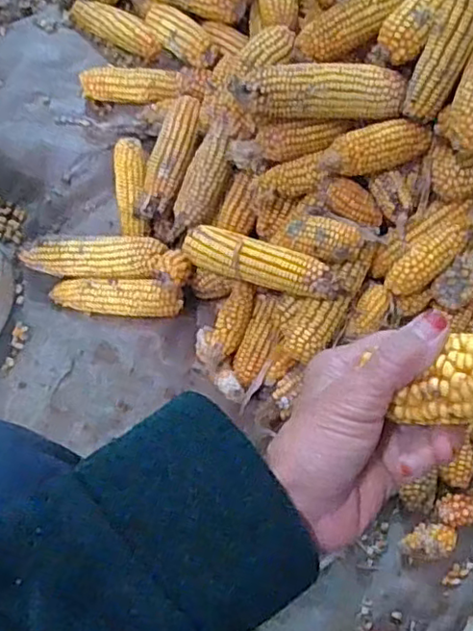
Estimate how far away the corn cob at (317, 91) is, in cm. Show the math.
Endpoints: (230, 90), (405, 93)
True span ~ 18.1 cm
Span in pixels = sqrt((405 - 230)**2 + (93 - 90)**2) = 175 px
Focal length ~ 630 px
Depth = focal length * true span / span in pixels = 630 * 18.1 / 175 = 65.2 cm
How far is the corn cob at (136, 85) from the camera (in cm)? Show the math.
Endpoints: (79, 82), (181, 87)
True span ~ 13.2 cm
Span in pixels = sqrt((181 - 79)**2 + (87 - 82)**2) = 102 px
Depth = focal length * true span / span in pixels = 630 * 13.2 / 102 = 81.5 cm
